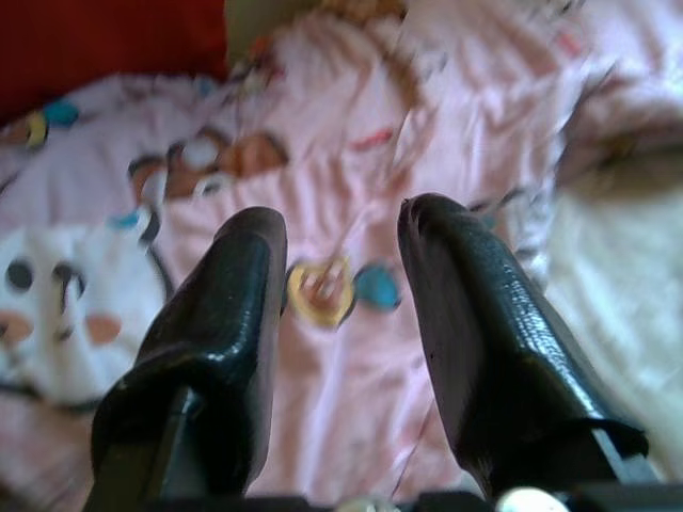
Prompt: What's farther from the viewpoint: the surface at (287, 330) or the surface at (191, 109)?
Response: the surface at (191, 109)

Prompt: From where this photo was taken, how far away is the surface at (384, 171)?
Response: 0.435 metres

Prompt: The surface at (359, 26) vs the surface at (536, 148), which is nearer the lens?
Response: the surface at (536, 148)

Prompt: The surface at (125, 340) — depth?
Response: 0.304 metres

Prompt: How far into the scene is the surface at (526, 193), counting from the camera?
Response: 0.408 metres

